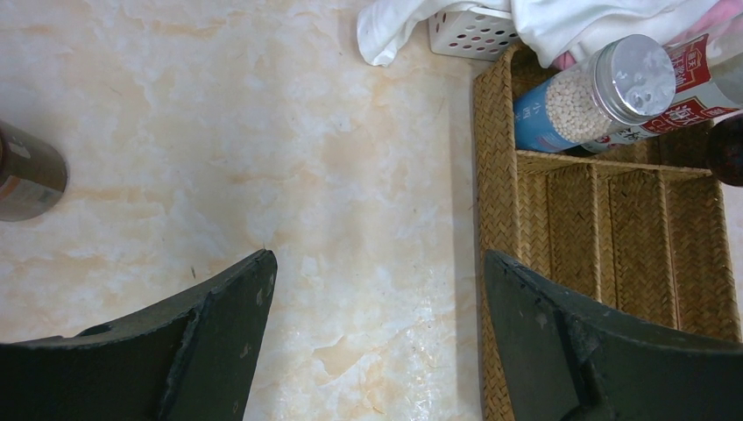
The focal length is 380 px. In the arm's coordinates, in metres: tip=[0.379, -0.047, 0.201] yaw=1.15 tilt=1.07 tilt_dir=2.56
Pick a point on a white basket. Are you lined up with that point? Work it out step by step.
White basket: at (470, 34)
Spot straight below the gripper: (317, 271)
Gap right in the image ≈ 0.124 m
Gap up in the image ≈ 0.210 m
Image right, in the arm's axes = (cos(yaw), sin(yaw)) = (cos(1.15), sin(1.15)) = (0.408, 0.913)
Image up, in the arm's axes = (-sin(yaw), cos(yaw)) = (-0.913, 0.408)
Move = gap right × image right + gap up × image up = 0.124 × (0.408, 0.913) + 0.210 × (-0.913, 0.408) = (-0.141, 0.199) m
New position = tip + move = (0.379, -0.047) + (-0.141, 0.199) = (0.238, 0.152) m
Length of the move = √((-0.141)² + 0.199²) = 0.244 m
Lined up (within 0.02 m)? 0.244 ≥ 0.02, so no
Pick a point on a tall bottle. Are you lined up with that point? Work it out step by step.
Tall bottle: at (708, 56)
Spot straight below the gripper: (317, 271)
Gap right in the image ≈ 0.245 m
Gap up in the image ≈ 0.145 m
Image right, in the arm's axes = (cos(yaw), sin(yaw)) = (cos(1.15), sin(1.15)) = (0.408, 0.913)
Image up, in the arm's axes = (-sin(yaw), cos(yaw)) = (-0.913, 0.408)
Move = gap right × image right + gap up × image up = 0.245 × (0.408, 0.913) + 0.145 × (-0.913, 0.408) = (-0.032, 0.283) m
New position = tip + move = (0.379, -0.047) + (-0.032, 0.283) = (0.347, 0.236) m
Length of the move = √((-0.032)² + 0.283²) = 0.285 m
Lined up (within 0.02 m)? 0.285 ≥ 0.02, so no
